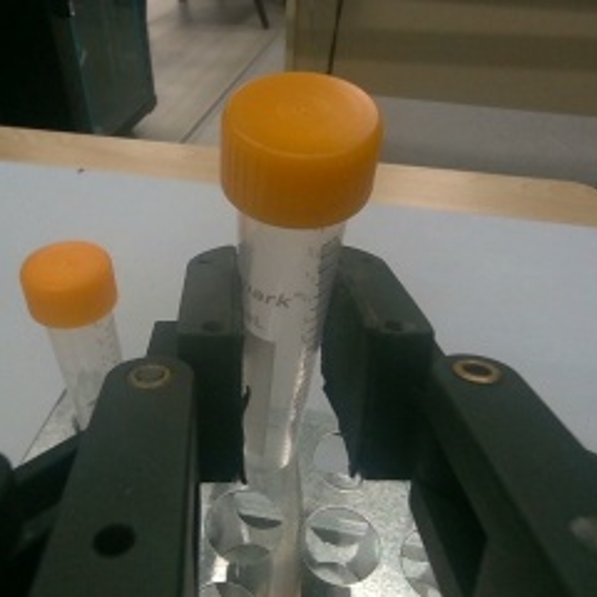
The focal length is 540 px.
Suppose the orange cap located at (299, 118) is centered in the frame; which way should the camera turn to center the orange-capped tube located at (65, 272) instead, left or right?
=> Left.
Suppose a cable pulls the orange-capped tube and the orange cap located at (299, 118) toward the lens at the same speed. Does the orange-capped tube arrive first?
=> No.
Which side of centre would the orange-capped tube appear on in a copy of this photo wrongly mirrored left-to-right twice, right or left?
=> Left.
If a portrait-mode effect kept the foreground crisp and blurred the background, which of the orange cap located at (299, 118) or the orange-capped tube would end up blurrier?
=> The orange-capped tube.
